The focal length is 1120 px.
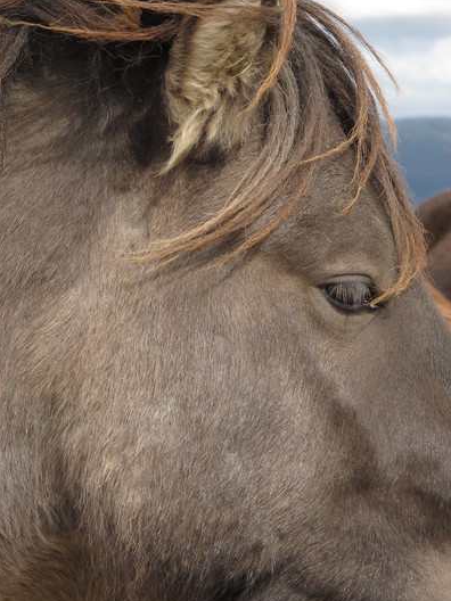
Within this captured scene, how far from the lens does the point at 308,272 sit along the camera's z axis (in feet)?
8.09

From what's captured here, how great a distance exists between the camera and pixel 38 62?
8.43ft

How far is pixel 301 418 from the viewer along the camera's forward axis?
2.41 metres

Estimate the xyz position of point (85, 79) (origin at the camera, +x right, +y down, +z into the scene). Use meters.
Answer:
(-0.32, -0.50, 2.53)

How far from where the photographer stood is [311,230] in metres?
2.47

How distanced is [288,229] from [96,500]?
28.0 inches

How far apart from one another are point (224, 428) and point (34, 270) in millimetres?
524

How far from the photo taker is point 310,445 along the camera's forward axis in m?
2.41

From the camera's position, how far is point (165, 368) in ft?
7.82

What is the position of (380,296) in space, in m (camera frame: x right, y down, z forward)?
(0.35, -0.01, 2.48)

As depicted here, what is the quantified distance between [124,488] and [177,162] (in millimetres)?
706

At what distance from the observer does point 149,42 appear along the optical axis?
251 centimetres

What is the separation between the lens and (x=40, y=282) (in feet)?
7.83

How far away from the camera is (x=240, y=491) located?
7.83ft

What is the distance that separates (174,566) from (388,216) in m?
0.92

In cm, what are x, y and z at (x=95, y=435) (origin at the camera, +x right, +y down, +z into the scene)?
(-27, 28, 236)

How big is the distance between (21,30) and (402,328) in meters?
1.10

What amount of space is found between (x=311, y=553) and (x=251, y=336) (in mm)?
485
